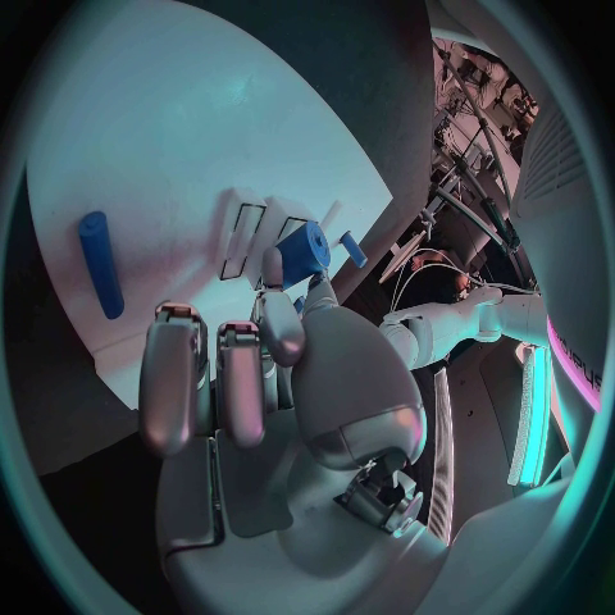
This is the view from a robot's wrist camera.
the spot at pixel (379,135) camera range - 5.3 inches
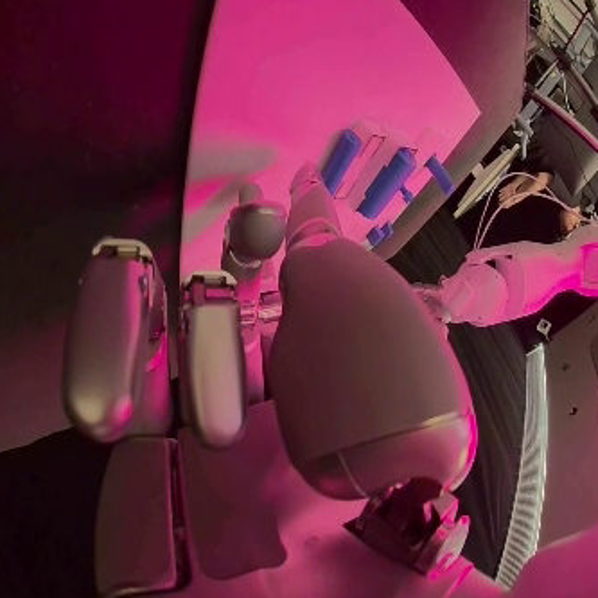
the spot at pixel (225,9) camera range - 2.2 inches
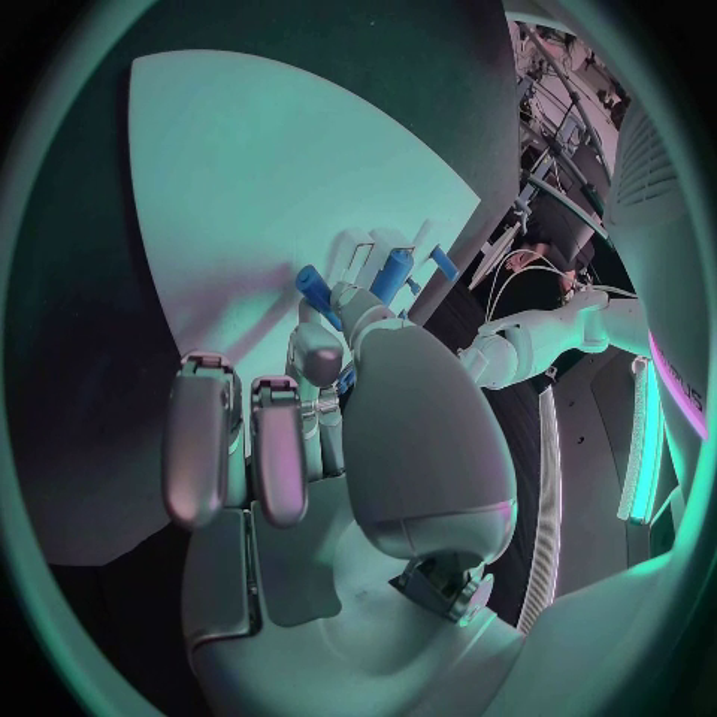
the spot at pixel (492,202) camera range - 12.4 inches
